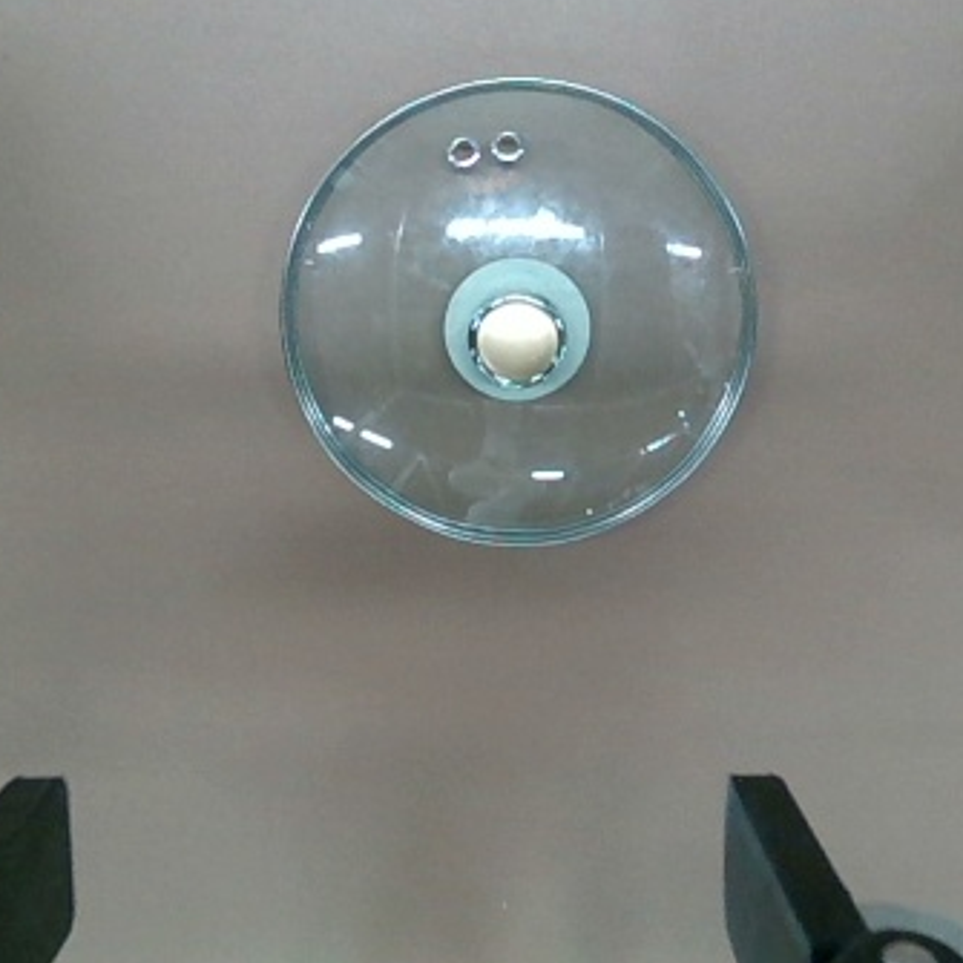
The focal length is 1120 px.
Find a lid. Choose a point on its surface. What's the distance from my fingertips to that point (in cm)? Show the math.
Where the fingertips would meet: pixel (401, 801), depth ≈ 16.4 cm
Lid: pixel (524, 294), depth ≈ 52.5 cm
Ahead = object depth - fingertip depth = 52.5 - 16.4 = 36.1 cm
Right of the fingertips ≈ 3.5 cm
Down from the fingertips ≈ -10.3 cm
Total distance = sqrt(ahead^2 + right^2 + down^2) = sqrt(36.1^2 + 3.5^2 + (-10.3)^2) = 37.7 cm
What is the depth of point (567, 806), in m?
0.630
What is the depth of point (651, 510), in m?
0.588
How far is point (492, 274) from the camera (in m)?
0.534
